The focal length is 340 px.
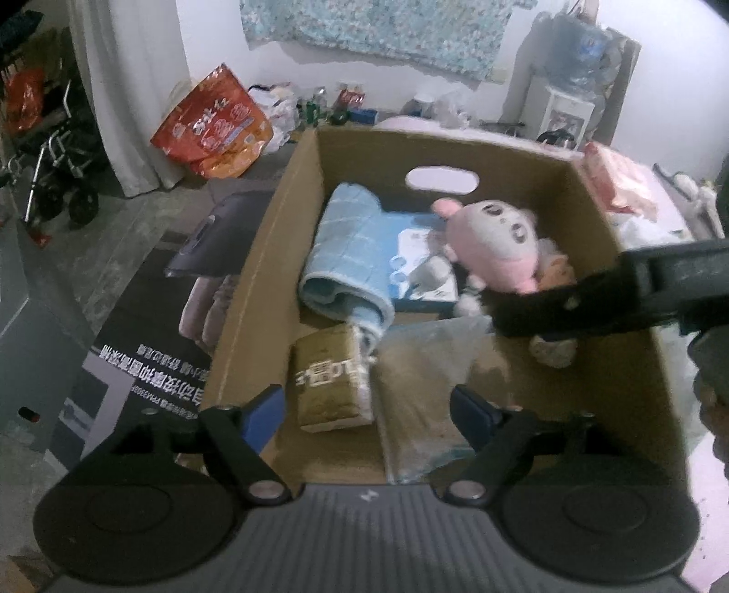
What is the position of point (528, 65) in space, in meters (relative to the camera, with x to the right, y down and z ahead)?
(0.781, -1.190, 1.209)

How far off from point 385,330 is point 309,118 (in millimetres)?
1457

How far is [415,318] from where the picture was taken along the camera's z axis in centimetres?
30.6

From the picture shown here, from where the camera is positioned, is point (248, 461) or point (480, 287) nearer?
point (248, 461)

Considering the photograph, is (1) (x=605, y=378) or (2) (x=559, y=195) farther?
(2) (x=559, y=195)

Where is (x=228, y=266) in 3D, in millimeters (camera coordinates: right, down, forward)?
(-181, -55, 409)

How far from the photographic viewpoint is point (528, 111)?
4.408 feet

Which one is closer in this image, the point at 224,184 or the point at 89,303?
the point at 224,184

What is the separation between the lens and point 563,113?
1.179m

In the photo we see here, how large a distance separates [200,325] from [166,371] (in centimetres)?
6.7

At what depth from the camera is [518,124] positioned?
143.0 centimetres

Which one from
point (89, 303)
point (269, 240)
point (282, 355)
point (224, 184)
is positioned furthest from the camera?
point (89, 303)

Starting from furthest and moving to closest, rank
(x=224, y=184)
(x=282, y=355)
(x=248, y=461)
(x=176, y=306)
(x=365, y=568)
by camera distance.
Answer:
1. (x=224, y=184)
2. (x=176, y=306)
3. (x=282, y=355)
4. (x=248, y=461)
5. (x=365, y=568)

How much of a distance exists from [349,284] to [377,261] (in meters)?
0.045

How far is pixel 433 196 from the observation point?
1.170 ft

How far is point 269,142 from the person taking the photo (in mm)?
1255

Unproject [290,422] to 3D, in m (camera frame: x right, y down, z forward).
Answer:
(-0.062, 0.089, 0.252)

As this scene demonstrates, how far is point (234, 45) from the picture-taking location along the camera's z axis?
3.569 feet

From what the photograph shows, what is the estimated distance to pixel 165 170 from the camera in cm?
107.4

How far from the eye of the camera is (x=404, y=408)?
0.229 meters

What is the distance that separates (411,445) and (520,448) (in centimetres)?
16.0

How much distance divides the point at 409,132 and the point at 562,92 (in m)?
1.423

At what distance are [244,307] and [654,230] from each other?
14.75 inches
